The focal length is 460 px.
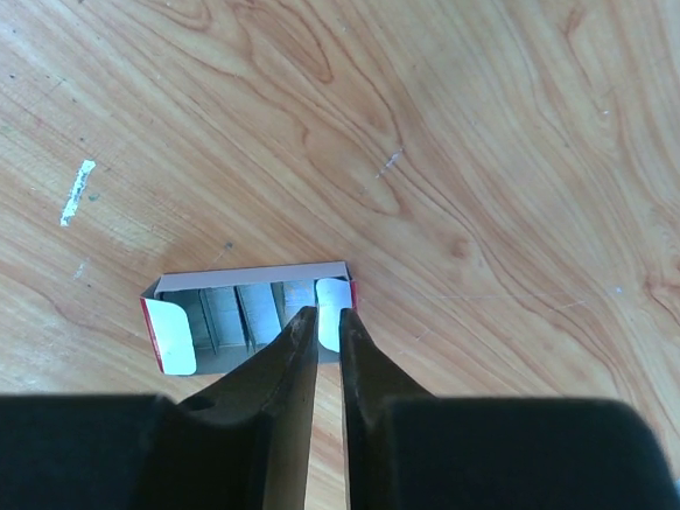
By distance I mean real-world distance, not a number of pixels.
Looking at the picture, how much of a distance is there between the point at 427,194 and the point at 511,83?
0.04 m

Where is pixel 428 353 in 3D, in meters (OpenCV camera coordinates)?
(0.040, 0.044, 0.204)

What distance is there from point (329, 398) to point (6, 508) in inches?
7.45

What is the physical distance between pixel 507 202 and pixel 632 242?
0.06m

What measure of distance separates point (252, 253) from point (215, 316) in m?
0.03

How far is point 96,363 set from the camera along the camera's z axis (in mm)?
183

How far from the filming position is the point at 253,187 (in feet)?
0.50

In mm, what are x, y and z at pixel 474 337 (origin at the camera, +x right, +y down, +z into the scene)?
(60, 37, 203)

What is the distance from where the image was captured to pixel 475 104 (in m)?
0.15

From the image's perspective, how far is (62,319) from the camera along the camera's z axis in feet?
0.56

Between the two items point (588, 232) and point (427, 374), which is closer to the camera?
point (588, 232)

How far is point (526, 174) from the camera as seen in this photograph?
0.539 ft

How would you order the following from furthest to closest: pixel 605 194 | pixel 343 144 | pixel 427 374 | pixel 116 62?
pixel 427 374 → pixel 605 194 → pixel 343 144 → pixel 116 62

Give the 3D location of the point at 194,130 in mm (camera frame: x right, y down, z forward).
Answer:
(-45, -39, 142)

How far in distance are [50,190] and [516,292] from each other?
17.8cm

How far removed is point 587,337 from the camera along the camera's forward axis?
21.3 cm

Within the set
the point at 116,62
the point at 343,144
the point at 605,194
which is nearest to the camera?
the point at 116,62

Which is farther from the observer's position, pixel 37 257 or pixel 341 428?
pixel 341 428

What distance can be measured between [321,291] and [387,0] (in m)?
0.10

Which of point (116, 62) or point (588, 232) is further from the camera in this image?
point (588, 232)

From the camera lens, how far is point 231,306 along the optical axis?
6.59 inches

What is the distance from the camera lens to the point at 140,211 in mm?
153

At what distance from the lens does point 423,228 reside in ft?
0.56
